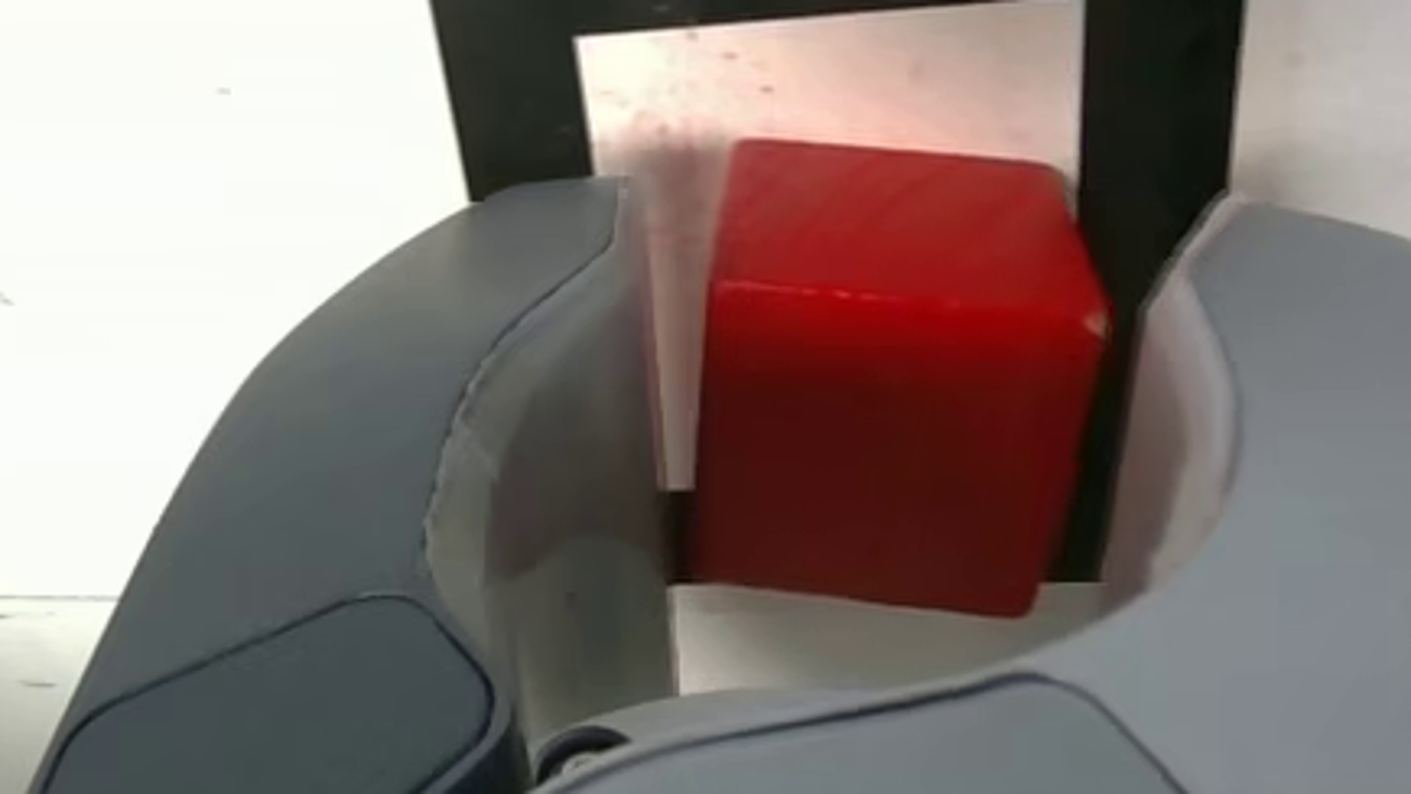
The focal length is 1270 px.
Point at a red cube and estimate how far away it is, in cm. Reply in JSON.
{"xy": [905, 304], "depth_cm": 12.5}
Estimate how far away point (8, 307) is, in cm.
19.4
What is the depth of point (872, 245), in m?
0.13
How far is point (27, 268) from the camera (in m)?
0.19
